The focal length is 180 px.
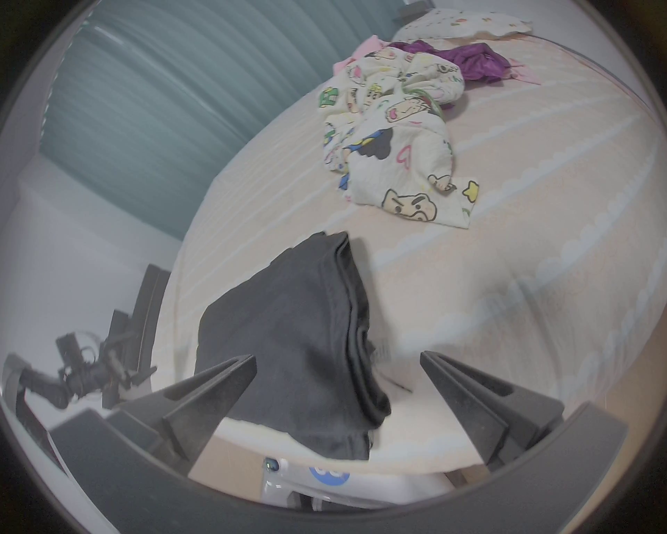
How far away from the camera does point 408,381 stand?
106 mm

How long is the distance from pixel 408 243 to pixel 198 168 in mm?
1982

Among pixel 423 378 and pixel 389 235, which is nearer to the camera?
pixel 423 378

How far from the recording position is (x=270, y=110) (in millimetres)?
1078

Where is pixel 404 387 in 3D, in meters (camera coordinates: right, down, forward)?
(0.049, 0.083, 0.106)

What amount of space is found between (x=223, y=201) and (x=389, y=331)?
0.71m

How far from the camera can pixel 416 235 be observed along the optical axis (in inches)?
5.80

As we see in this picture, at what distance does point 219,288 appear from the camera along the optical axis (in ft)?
1.03

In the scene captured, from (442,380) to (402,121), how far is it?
0.20m

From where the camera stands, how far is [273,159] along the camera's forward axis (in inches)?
17.82

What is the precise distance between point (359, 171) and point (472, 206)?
107mm

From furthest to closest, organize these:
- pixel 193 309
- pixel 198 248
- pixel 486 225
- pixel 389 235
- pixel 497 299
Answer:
pixel 198 248 > pixel 193 309 > pixel 389 235 > pixel 486 225 > pixel 497 299

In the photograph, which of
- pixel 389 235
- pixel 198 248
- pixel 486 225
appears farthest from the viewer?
pixel 198 248

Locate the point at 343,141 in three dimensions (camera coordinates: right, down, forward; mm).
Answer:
(14, -167, 208)

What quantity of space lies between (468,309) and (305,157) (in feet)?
1.23

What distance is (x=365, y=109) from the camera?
0.700 ft

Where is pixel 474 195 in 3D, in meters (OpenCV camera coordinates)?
(0.123, -0.063, 0.126)

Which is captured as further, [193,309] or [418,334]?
[193,309]

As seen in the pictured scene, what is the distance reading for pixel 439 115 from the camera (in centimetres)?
12.5

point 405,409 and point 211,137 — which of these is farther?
point 211,137

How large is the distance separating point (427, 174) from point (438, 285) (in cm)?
9.5

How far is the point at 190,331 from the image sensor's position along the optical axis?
0.33m

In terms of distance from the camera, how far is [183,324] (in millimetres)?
378
